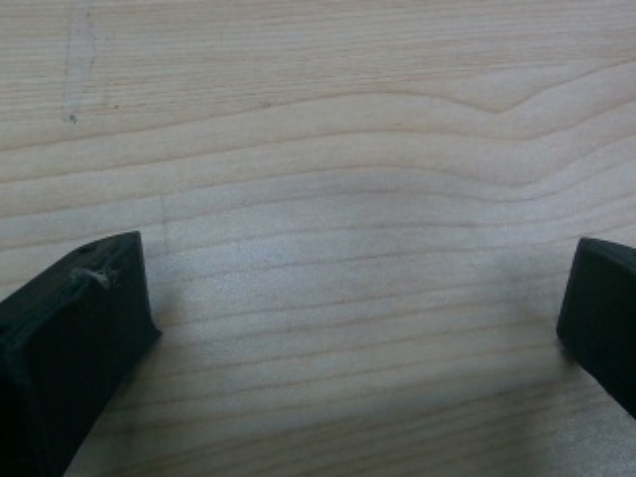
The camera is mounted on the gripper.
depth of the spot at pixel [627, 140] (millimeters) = 120
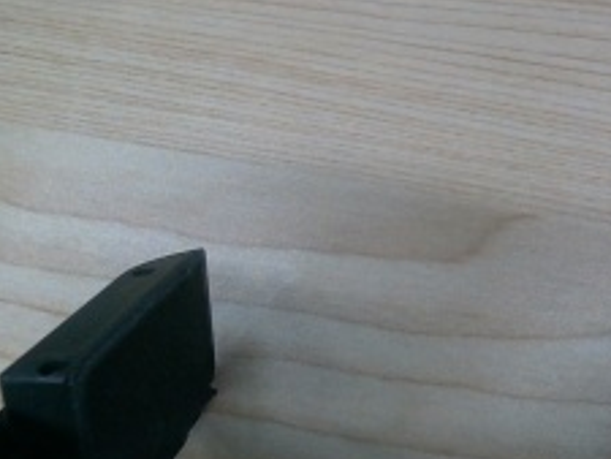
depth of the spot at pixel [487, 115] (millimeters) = 124
